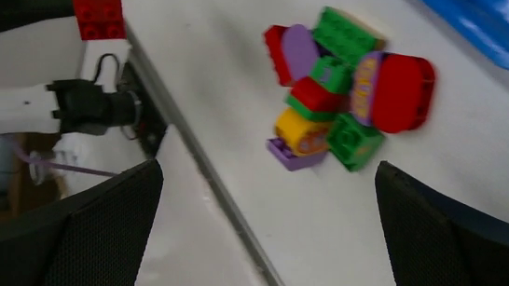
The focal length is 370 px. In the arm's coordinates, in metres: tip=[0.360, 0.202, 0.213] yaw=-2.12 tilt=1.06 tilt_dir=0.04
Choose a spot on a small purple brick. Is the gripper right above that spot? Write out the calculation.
Small purple brick: pixel (293, 163)
Going straight down, the gripper lands at: (451, 136)
Error right in the picture ≈ -0.126 m
Error up in the picture ≈ -0.032 m
Picture right, in the arm's axes = (cos(yaw), sin(yaw)) = (cos(-2.12), sin(-2.12)) = (-0.522, -0.853)
Picture up, in the arm's axes = (-sin(yaw), cos(yaw)) = (0.853, -0.522)
Move = error right × picture right + error up × picture up = -0.126 × (-0.522, -0.853) + (-0.032) × (0.853, -0.522) = (0.038, 0.124) m
Target = tip + move = (0.360, 0.202) + (0.038, 0.124) = (0.398, 0.326) m
Length of the move = √(0.038² + 0.124²) = 0.130 m
Lined up (within 0.02 m)? 0.130 ≥ 0.02, so no
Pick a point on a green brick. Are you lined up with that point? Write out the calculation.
Green brick: pixel (352, 141)
Going straight down, the gripper lands at: (451, 136)
Error right in the picture ≈ -0.067 m
Error up in the picture ≈ -0.007 m
Picture right, in the arm's axes = (cos(yaw), sin(yaw)) = (cos(-2.12), sin(-2.12)) = (-0.522, -0.853)
Picture up, in the arm's axes = (-sin(yaw), cos(yaw)) = (0.853, -0.522)
Move = error right × picture right + error up × picture up = -0.067 × (-0.522, -0.853) + (-0.007) × (0.853, -0.522) = (0.029, 0.061) m
Target = tip + move = (0.360, 0.202) + (0.029, 0.061) = (0.389, 0.263) m
Length of the move = √(0.029² + 0.061²) = 0.068 m
Lined up (within 0.02 m)? 0.068 ≥ 0.02, so no
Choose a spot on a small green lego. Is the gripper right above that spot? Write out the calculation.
Small green lego: pixel (332, 73)
Going straight down, the gripper lands at: (451, 136)
Error right in the picture ≈ -0.086 m
Error up in the picture ≈ 0.051 m
Picture right, in the arm's axes = (cos(yaw), sin(yaw)) = (cos(-2.12), sin(-2.12)) = (-0.522, -0.853)
Picture up, in the arm's axes = (-sin(yaw), cos(yaw)) = (0.853, -0.522)
Move = error right × picture right + error up × picture up = -0.086 × (-0.522, -0.853) + 0.051 × (0.853, -0.522) = (0.088, 0.047) m
Target = tip + move = (0.360, 0.202) + (0.088, 0.047) = (0.448, 0.249) m
Length of the move = √(0.088² + 0.047²) = 0.100 m
Lined up (within 0.02 m)? 0.100 ≥ 0.02, so no
